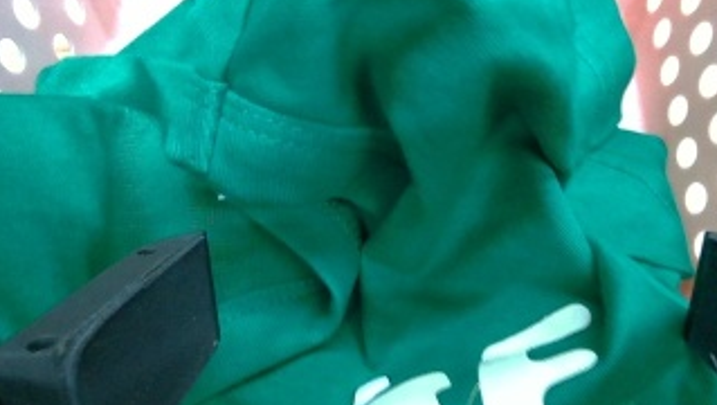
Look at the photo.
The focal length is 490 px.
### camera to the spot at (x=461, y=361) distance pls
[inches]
It's about 4.3in away.

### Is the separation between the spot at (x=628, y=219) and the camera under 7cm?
nope

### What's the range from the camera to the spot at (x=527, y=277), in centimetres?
The depth is 11.1cm.

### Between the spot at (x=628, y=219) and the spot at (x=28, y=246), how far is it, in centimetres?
My estimate is 15.0cm.

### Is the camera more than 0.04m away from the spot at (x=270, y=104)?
yep

